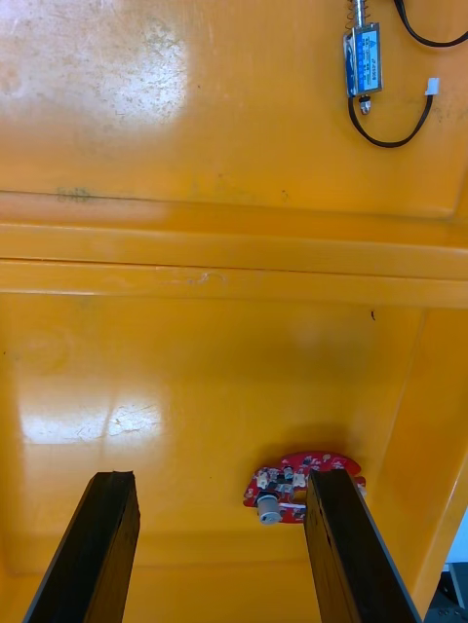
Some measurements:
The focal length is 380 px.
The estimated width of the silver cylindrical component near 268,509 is 1.6cm.
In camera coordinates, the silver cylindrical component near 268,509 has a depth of 28.5cm.
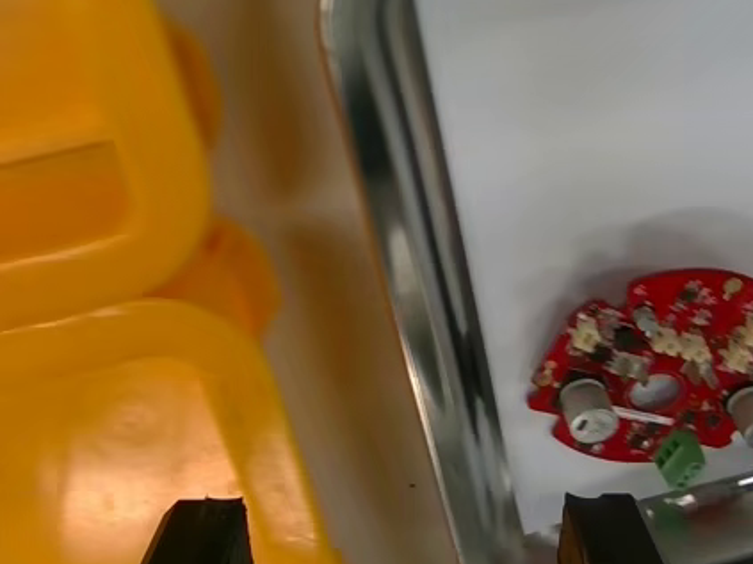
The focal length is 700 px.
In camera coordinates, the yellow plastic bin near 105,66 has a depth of 13.0cm.
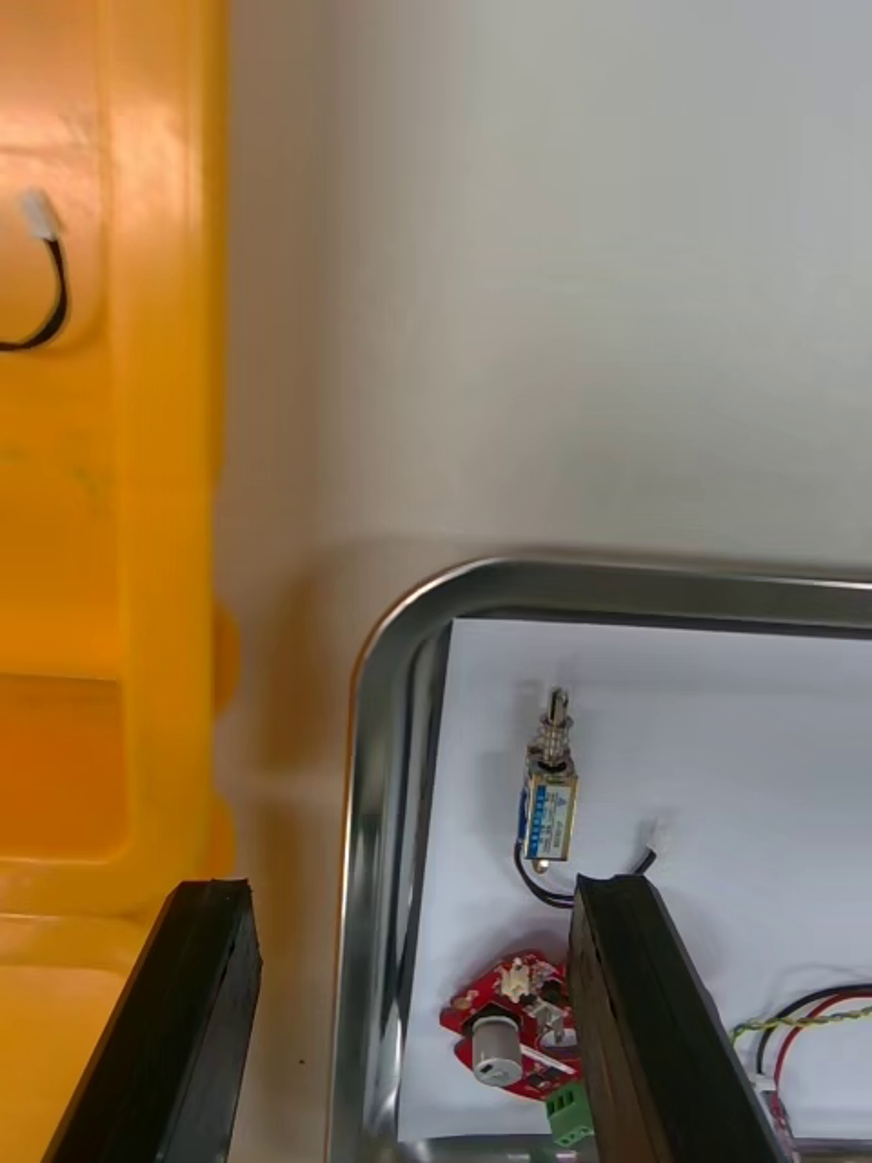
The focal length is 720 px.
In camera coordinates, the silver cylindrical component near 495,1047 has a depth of 23.2cm.
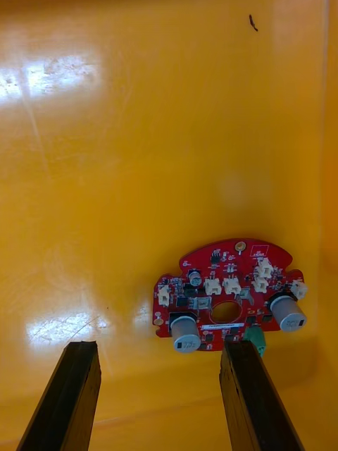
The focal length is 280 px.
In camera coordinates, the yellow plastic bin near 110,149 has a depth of 14.1cm.
